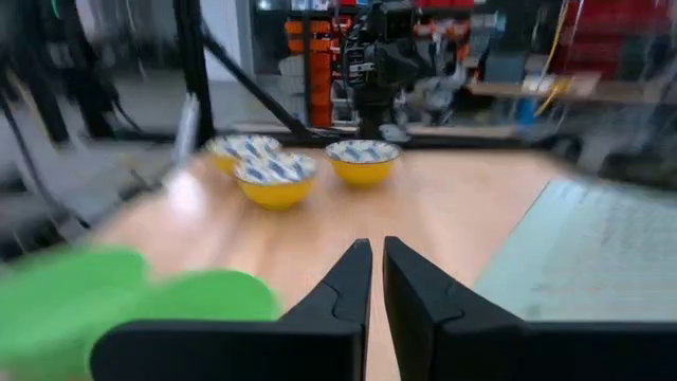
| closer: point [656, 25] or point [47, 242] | point [47, 242] |
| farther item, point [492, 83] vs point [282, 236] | point [492, 83] |
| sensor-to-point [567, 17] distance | 310 cm |
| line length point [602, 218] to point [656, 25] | 375 cm |
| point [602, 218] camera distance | 46 cm |
